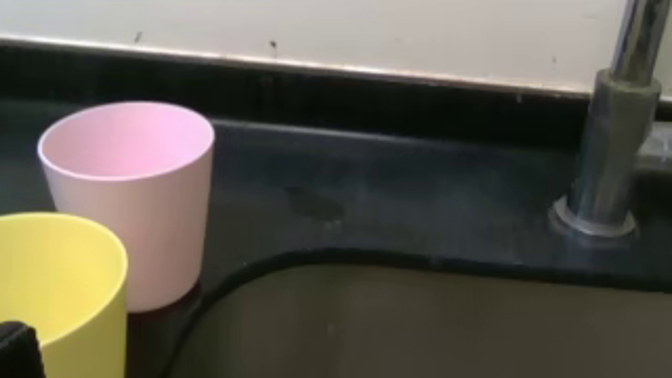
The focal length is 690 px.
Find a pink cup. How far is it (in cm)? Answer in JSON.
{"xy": [122, 152], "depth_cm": 34.8}
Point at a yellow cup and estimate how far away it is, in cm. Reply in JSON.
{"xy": [30, 267], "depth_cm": 26.3}
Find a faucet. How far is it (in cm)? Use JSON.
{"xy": [633, 145], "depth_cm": 39.1}
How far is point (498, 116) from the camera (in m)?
0.490
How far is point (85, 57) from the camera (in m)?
0.493
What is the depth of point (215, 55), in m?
0.500
